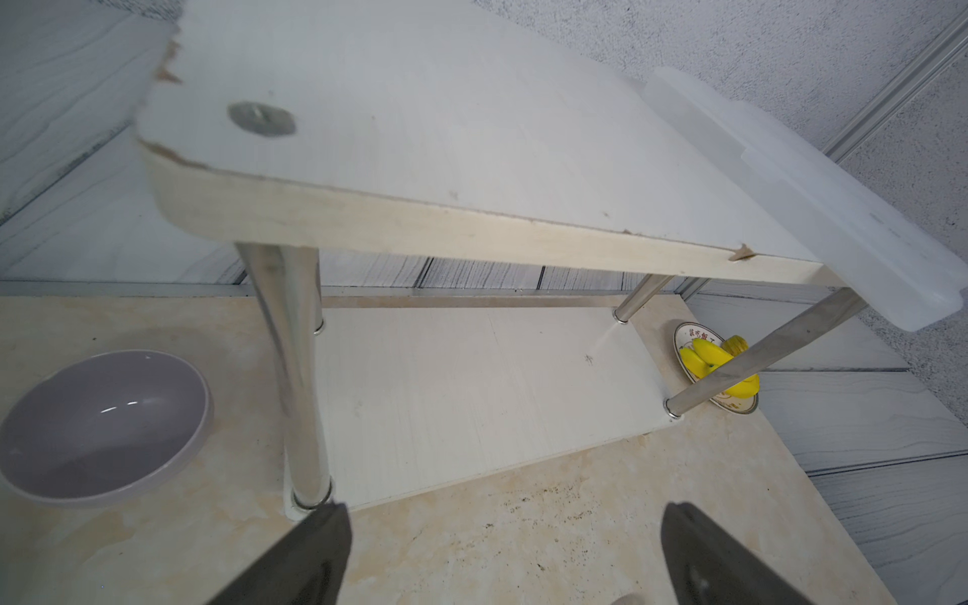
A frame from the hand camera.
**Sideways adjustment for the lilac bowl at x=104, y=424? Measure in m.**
Left 0.32 metres.

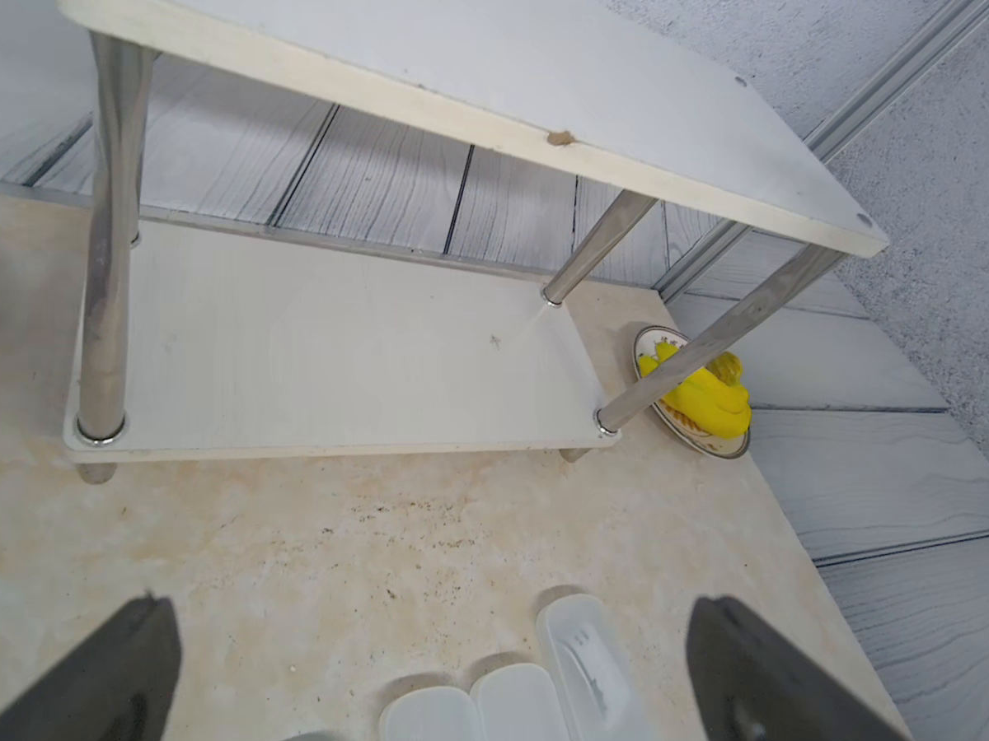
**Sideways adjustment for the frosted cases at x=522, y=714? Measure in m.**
Right 0.08 metres.

